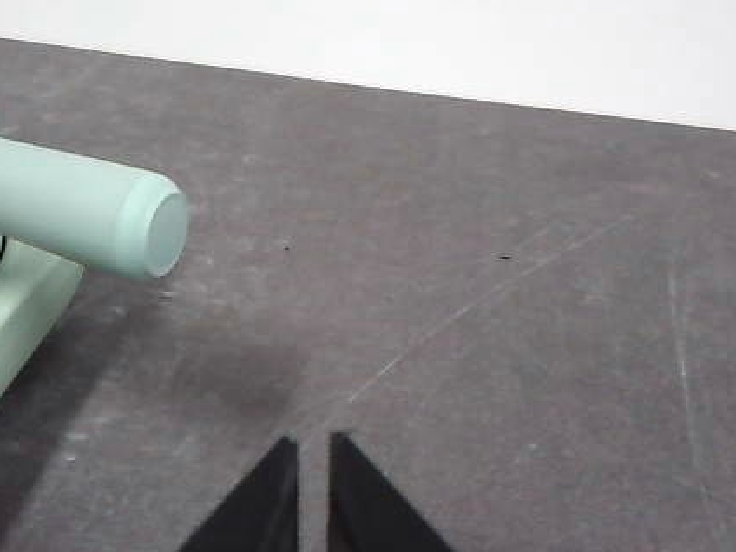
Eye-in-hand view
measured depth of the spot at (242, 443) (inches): 12
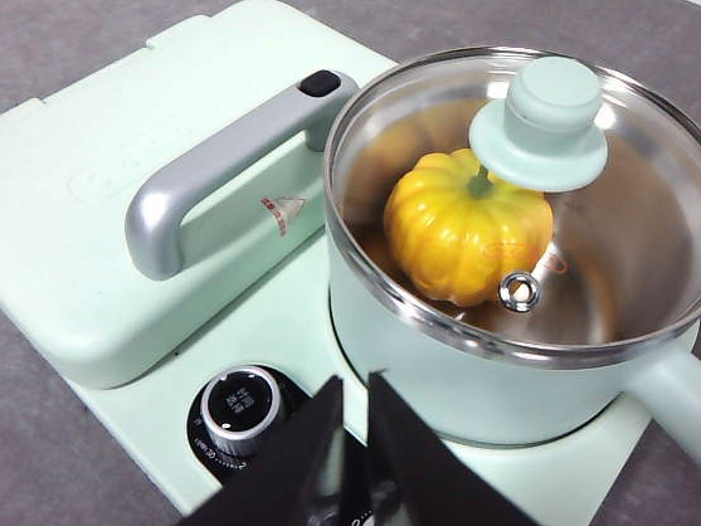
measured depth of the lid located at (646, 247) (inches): 10
